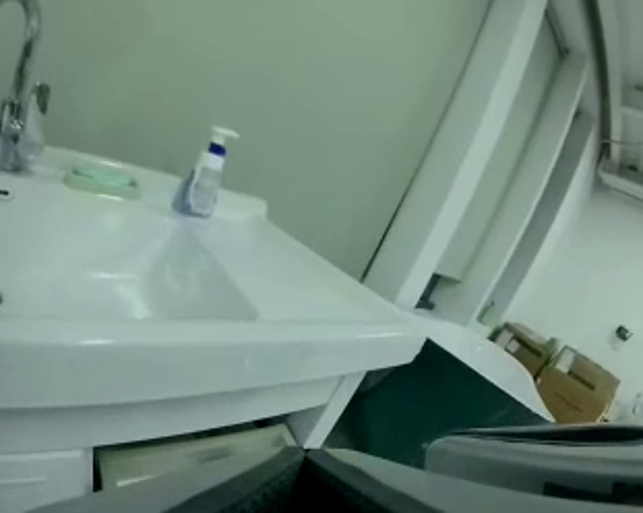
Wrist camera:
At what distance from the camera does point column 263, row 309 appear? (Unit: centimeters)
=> 30.7
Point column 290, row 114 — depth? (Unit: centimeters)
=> 87.7
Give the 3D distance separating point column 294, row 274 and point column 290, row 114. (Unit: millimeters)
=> 623
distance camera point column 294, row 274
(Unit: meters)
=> 0.436
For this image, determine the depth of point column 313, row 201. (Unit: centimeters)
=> 107.6
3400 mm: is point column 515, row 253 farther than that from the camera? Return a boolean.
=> false
